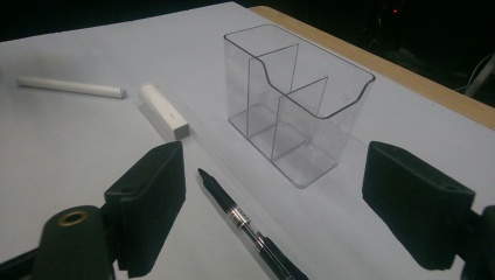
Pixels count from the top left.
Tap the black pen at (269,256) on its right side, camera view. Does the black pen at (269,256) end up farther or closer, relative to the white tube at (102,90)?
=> Closer
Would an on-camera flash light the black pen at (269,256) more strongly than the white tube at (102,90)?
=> Yes
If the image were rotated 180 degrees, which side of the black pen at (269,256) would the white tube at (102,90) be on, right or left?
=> Right
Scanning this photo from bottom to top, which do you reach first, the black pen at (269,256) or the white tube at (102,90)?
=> The black pen
